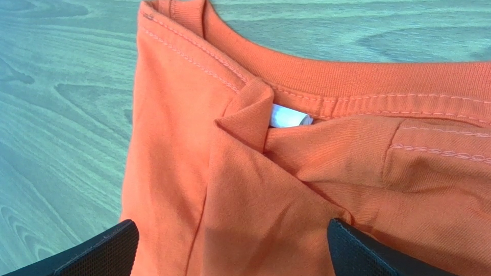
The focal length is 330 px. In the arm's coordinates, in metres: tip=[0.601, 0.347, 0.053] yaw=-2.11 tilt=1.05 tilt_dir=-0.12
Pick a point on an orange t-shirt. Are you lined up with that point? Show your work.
Orange t-shirt: pixel (427, 158)
Spot straight below the gripper: (240, 227)
Gap right in the image ~ 0.077 m
Gap up in the image ~ 0.026 m
Image right, in the arm's axes = (cos(yaw), sin(yaw)) = (cos(-2.11), sin(-2.11)) = (-0.513, -0.858)
Image up, in the arm's axes = (-sin(yaw), cos(yaw)) = (0.858, -0.513)
Move = gap right * image right + gap up * image up = 0.077 * (-0.513, -0.858) + 0.026 * (0.858, -0.513) = (-0.017, -0.079) m
New position = tip + move = (0.601, 0.347) + (-0.017, -0.079) = (0.584, 0.268) m
Length of the move = sqrt((-0.017)**2 + (-0.079)**2) = 0.081 m
Lined up (within 0.02 m)? 0.081 >= 0.02, so no
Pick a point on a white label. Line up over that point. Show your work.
White label: pixel (289, 118)
Spot straight below the gripper: (240, 227)
Gap right in the image ~ 0.018 m
Gap up in the image ~ 0.052 m
Image right, in the arm's axes = (cos(yaw), sin(yaw)) = (cos(-2.11), sin(-2.11)) = (-0.513, -0.858)
Image up, in the arm's axes = (-sin(yaw), cos(yaw)) = (0.858, -0.513)
Move = gap right * image right + gap up * image up = 0.018 * (-0.513, -0.858) + 0.052 * (0.858, -0.513) = (0.035, -0.042) m
New position = tip + move = (0.601, 0.347) + (0.035, -0.042) = (0.636, 0.305) m
Length of the move = sqrt(0.035**2 + (-0.042)**2) = 0.055 m
Lined up to begin with (within 0.02 m)? 0.055 >= 0.02, so no
